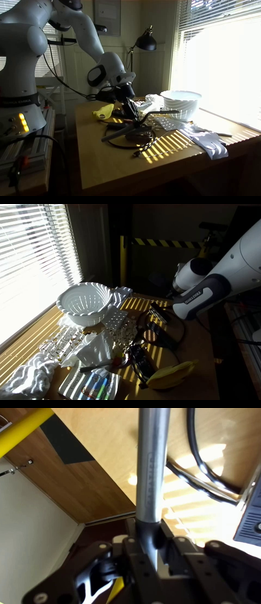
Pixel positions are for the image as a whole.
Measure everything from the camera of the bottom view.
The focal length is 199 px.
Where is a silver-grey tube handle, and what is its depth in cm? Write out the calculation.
Position in the image: (152, 470)
Edges: (137, 464), (165, 465)
Apparent size = sqrt((165 - 137)^2 + (465 - 464)^2) = 28 px
Physical size ≈ 1.9 cm
Depth = focal length * physical size / apparent size = 199 * 1.9 / 28 = 13.5 cm
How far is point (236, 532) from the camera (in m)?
0.20
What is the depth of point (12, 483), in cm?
174.3
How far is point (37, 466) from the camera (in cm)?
168.3
